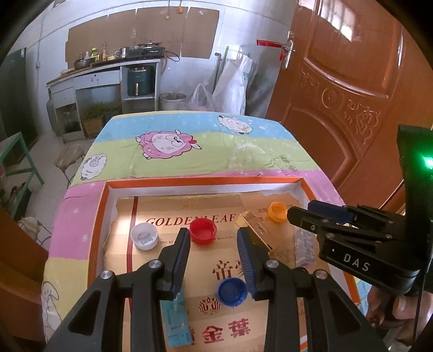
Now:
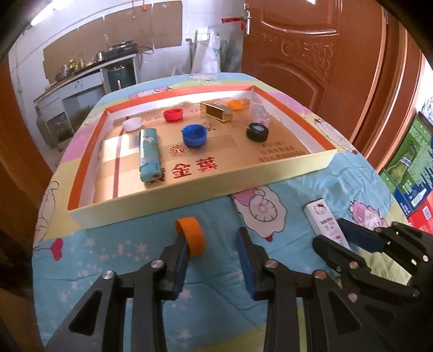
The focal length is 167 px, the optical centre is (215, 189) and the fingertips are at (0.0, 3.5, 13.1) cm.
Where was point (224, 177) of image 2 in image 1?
out of view
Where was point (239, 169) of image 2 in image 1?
out of view
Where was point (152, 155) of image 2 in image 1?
[180, 322]
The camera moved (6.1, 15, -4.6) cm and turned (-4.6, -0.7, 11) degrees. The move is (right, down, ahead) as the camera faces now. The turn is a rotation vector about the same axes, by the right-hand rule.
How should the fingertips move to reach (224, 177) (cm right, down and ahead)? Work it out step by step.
Match in image 1: out of view, so can't triangulate
Estimated depth ~ 13.3 cm
Right of the camera = (x - centre x) * depth / focal length = (224 - 215) * 13.3 / 167 = 0.7 cm
Down from the camera = (y - centre y) * depth / focal length = (177 - 189) * 13.3 / 167 = -1.0 cm
From the fingertips = (right, down, depth) - fingertips = (0.7, -1.0, 13.3) - (0.0, 3.5, 13.1) = (0.7, -4.5, 0.2) cm
Between the fingers? no
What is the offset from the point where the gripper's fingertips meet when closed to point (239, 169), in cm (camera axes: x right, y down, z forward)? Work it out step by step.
Match in image 1: out of view, so can't triangulate
Estimated depth ~ 13.2 cm
Right of the camera = (x - centre x) * depth / focal length = (239 - 215) * 13.2 / 167 = 1.9 cm
Down from the camera = (y - centre y) * depth / focal length = (169 - 189) * 13.2 / 167 = -1.6 cm
From the fingertips = (right, down, depth) - fingertips = (1.9, -1.6, 13.2) - (0.0, 3.5, 13.1) = (1.9, -5.1, 0.1) cm
Between the fingers? no
